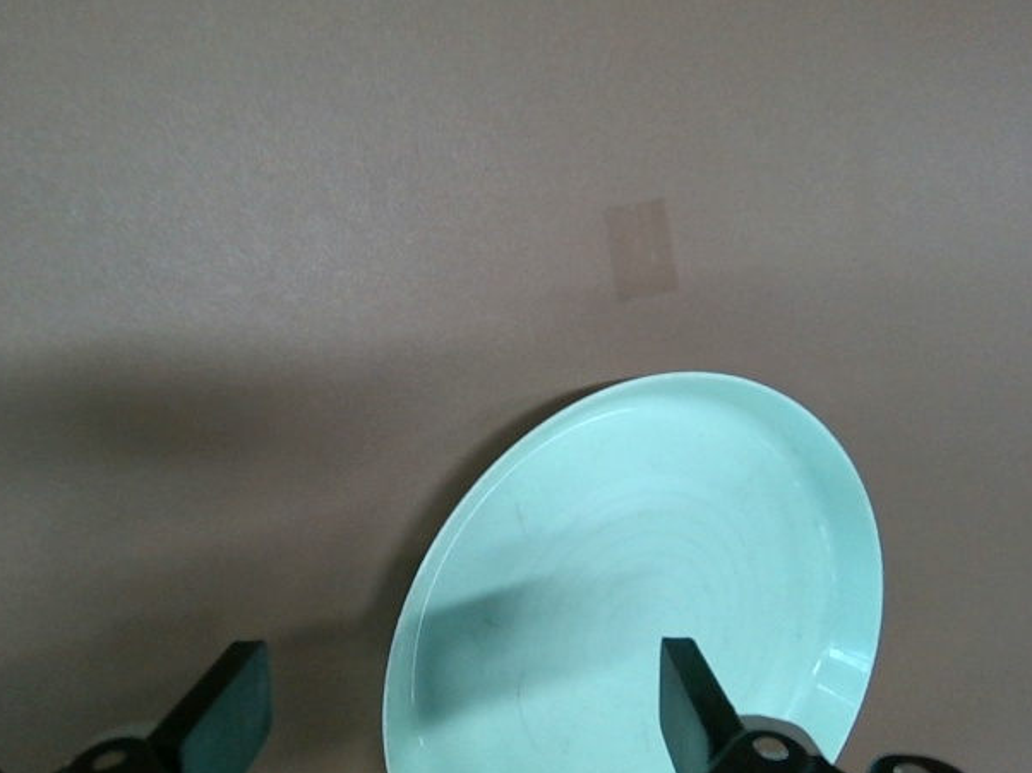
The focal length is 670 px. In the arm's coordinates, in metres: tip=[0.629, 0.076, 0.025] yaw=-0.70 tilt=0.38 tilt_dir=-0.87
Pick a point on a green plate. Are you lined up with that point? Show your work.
Green plate: at (684, 503)
Where the gripper would land: (432, 604)
Error right in the image ≈ 0.087 m
Error up in the image ≈ 0.019 m
Image right, in the arm's axes = (cos(yaw), sin(yaw)) = (cos(-0.70), sin(-0.70)) = (0.765, -0.644)
Image up, in the arm's axes = (-sin(yaw), cos(yaw)) = (0.644, 0.765)
Move = error right * image right + error up * image up = 0.087 * (0.765, -0.644) + 0.019 * (0.644, 0.765) = (0.079, -0.041) m
Goal = tip + move = (0.629, 0.076) + (0.079, -0.041) = (0.708, 0.035) m
Length of the move = sqrt(0.079^2 + (-0.041)^2) = 0.089 m
Lined up (within 0.02 m)? 0.089 >= 0.02, so no
